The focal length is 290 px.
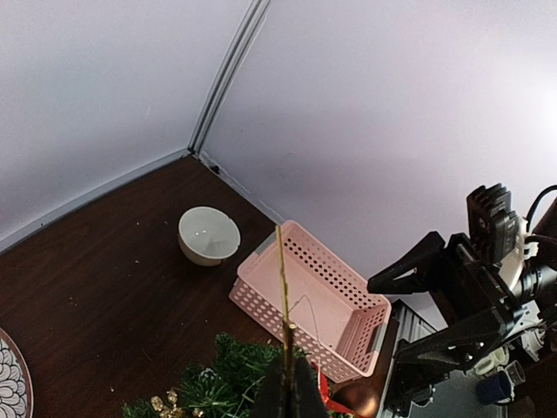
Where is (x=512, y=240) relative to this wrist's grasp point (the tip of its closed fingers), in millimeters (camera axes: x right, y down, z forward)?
(153, -37, 66)

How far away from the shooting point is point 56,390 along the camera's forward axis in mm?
262

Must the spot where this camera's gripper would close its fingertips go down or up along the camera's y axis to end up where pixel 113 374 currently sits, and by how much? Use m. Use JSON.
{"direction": "down", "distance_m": 0.167}

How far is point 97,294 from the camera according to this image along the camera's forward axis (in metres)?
0.39

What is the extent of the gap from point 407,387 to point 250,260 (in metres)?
0.44

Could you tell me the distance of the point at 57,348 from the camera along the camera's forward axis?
0.30 metres

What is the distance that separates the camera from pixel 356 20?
48.8 centimetres

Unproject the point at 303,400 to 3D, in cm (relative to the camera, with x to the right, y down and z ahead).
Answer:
(0.4, 4.7, 6.6)

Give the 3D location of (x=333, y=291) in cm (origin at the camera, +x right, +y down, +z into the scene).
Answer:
(10.8, 16.5, 64.3)

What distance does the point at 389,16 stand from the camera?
0.46 meters

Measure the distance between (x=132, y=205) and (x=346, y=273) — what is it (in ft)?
1.54

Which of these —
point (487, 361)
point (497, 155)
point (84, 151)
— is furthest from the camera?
point (487, 361)

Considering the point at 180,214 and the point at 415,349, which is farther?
the point at 180,214

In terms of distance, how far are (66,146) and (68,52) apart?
16.8 centimetres

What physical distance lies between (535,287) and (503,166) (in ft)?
1.33

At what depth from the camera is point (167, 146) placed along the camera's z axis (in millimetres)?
682

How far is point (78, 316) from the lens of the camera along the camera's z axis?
34.9 centimetres

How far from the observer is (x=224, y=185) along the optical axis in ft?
2.35

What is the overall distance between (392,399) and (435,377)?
10.6cm

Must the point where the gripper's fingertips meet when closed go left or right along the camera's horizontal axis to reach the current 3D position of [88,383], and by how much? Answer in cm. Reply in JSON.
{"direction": "left", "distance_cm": 27.3}

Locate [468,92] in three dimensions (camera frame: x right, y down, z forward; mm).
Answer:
(358, -245, 463)

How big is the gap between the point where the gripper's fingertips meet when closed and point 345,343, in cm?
52.5

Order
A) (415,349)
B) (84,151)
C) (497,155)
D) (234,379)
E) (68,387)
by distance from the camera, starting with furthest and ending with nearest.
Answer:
(497,155) → (84,151) → (68,387) → (234,379) → (415,349)

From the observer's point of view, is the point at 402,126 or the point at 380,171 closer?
the point at 402,126

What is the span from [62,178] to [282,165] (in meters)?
0.49

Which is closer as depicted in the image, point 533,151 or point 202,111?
point 533,151

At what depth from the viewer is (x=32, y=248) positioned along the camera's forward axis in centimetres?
36.4
